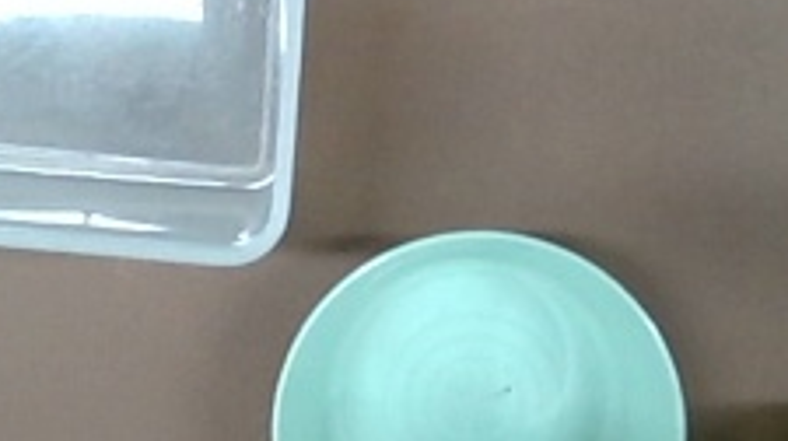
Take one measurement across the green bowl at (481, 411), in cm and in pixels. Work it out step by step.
Physical span ≈ 12.3 cm
Opposite edges: (274, 432), (684, 432)
Span in the image = 684 - 274 = 410 px
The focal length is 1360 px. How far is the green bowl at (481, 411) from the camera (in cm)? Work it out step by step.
Distance = focal length * physical span / span in the image = 1360 * 12.3 / 410 = 40.8 cm
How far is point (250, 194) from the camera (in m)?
0.425
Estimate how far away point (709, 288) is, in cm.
43.1
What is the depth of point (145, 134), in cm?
42.3
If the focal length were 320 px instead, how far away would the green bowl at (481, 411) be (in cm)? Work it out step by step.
Distance = focal length * physical span / span in the image = 320 * 12.3 / 410 = 9.6 cm
